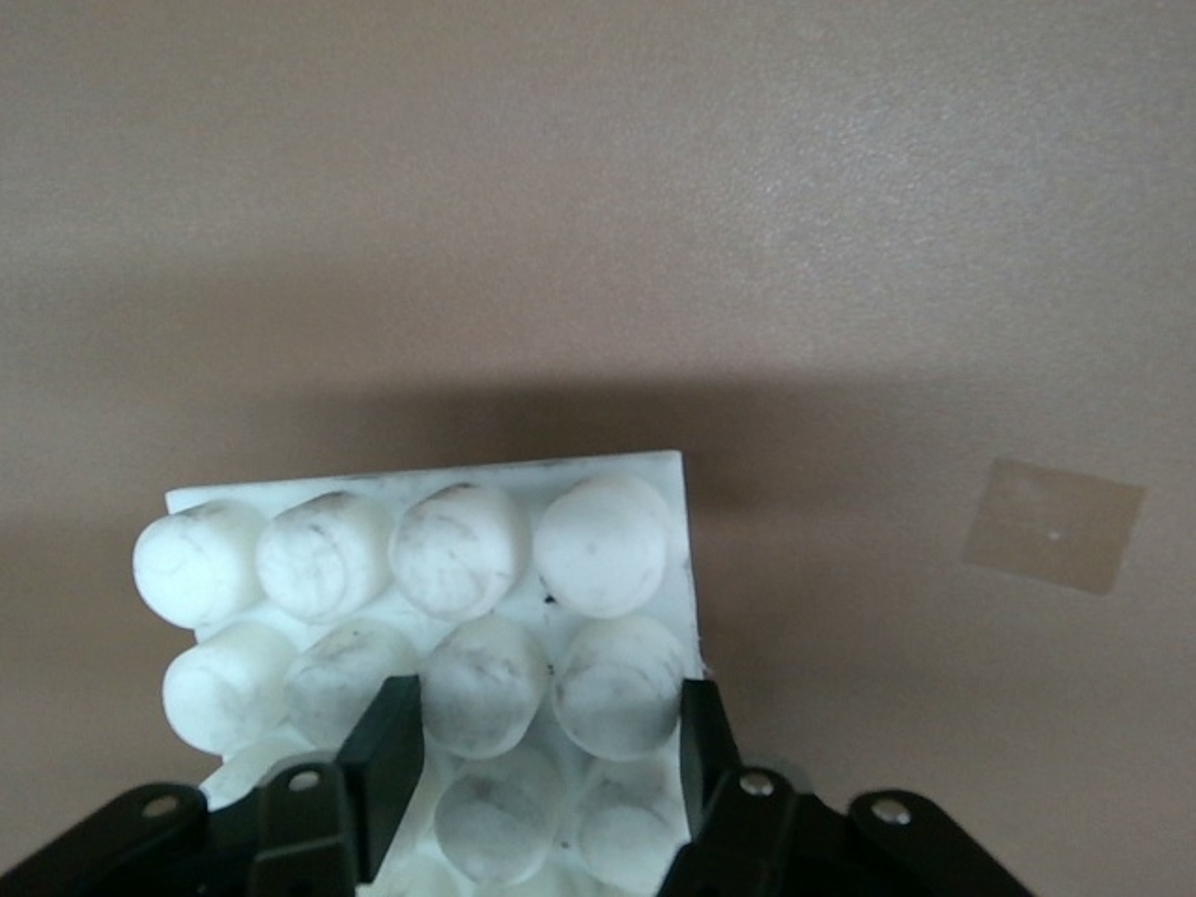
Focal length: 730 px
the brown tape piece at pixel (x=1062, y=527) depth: 14.2 cm
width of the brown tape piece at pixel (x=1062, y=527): 2.8 cm
